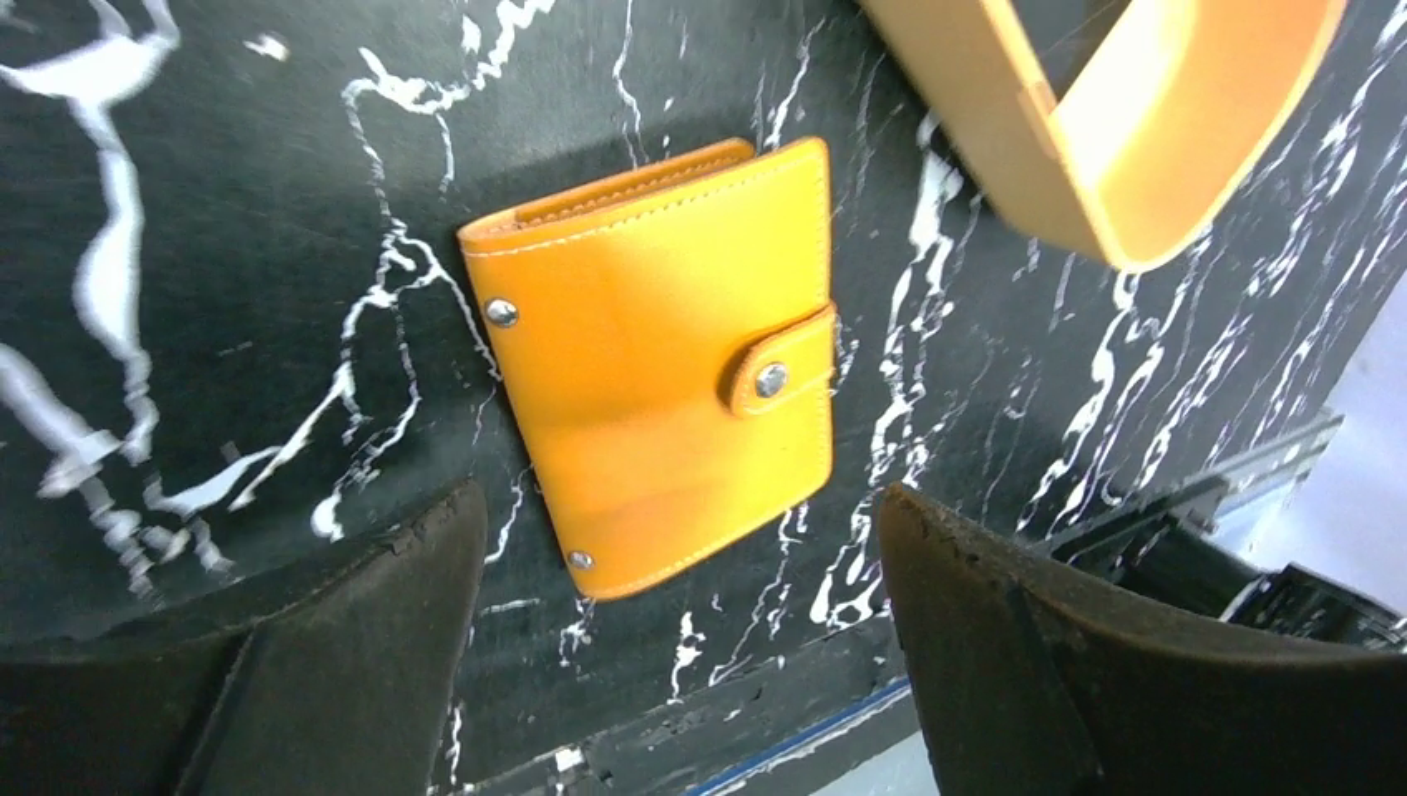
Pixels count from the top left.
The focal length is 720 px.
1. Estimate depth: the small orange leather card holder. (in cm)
14.7 cm
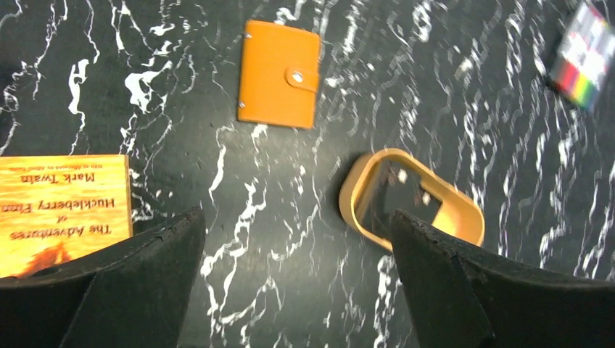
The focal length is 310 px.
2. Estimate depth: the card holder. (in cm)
33.1 cm
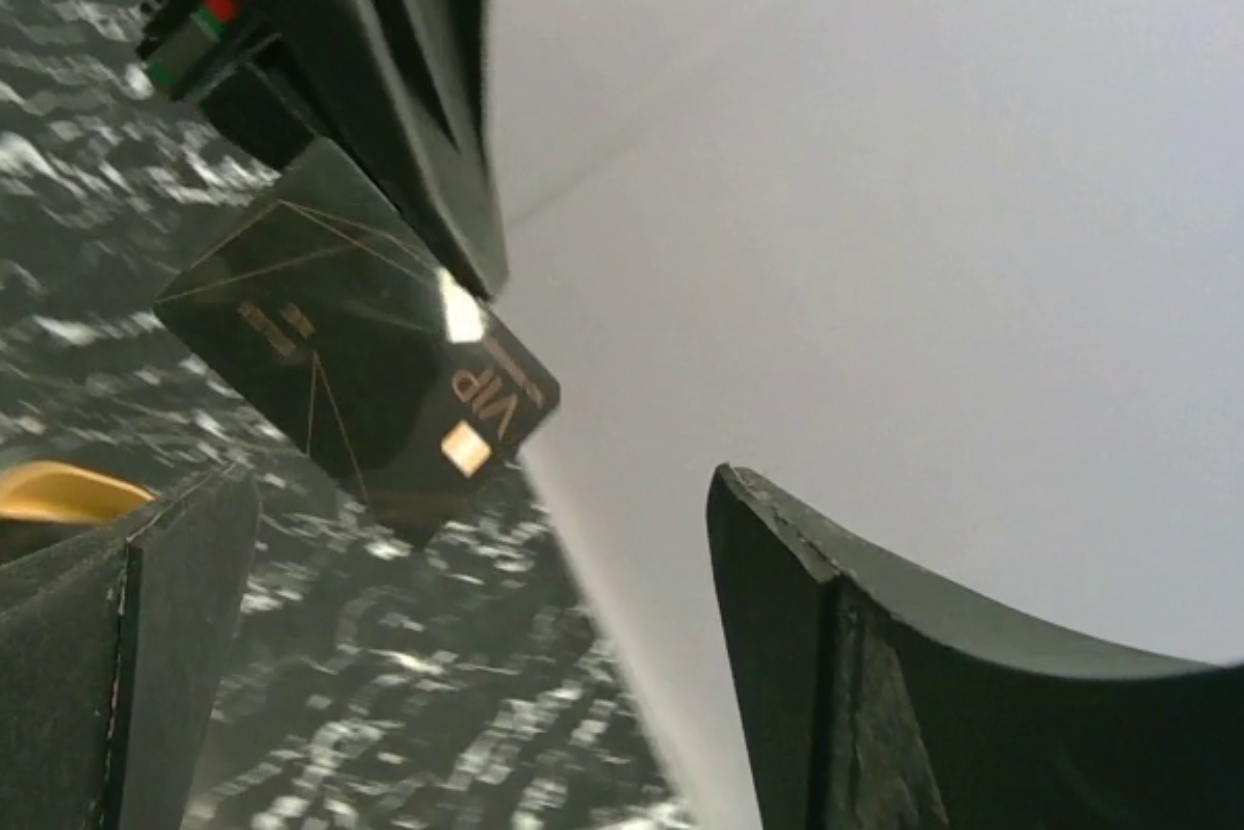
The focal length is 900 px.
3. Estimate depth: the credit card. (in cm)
19.9 cm
